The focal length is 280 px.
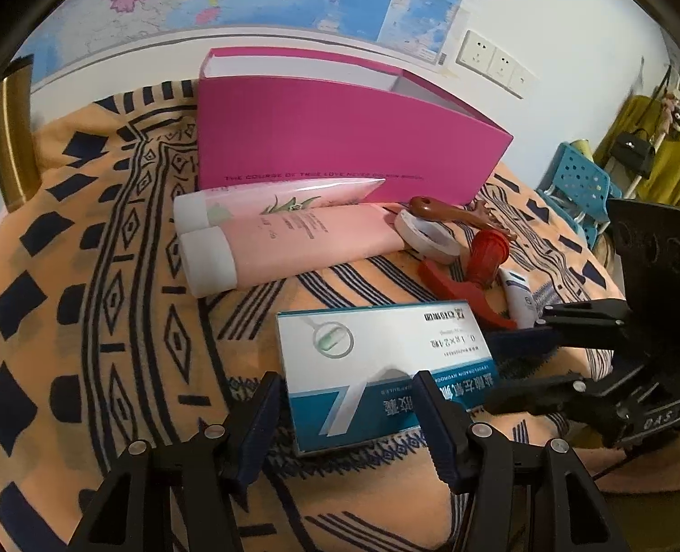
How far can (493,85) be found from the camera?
45.6 centimetres

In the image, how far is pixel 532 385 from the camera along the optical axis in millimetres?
99

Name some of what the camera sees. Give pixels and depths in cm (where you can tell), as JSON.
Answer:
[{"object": "gold tumbler", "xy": [9, 140]}, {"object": "open pink box", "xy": [347, 136], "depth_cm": 18.4}, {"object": "red scraper", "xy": [474, 276], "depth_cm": 19.4}, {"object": "blue chair", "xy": [578, 186]}, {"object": "tape roll", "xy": [426, 236]}]

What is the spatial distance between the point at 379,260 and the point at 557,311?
13.8cm

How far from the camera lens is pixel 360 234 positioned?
18.4cm

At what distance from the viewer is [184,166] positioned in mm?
233

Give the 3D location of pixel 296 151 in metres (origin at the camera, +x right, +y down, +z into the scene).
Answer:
(-0.031, -0.087, 0.180)

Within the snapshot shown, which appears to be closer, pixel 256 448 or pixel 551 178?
pixel 256 448

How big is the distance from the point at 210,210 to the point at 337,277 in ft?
0.30

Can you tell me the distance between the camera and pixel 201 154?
15.5cm

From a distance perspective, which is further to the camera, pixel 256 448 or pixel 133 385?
pixel 133 385

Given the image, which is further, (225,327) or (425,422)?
(225,327)

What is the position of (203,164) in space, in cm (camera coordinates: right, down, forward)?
(-9.0, -7.7, 16.1)

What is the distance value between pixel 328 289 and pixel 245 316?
0.174 feet

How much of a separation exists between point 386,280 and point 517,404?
0.377 feet

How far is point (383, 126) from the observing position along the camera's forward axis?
18.5 cm

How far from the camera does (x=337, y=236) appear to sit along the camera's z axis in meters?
0.17

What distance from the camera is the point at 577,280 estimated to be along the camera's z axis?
0.890 feet
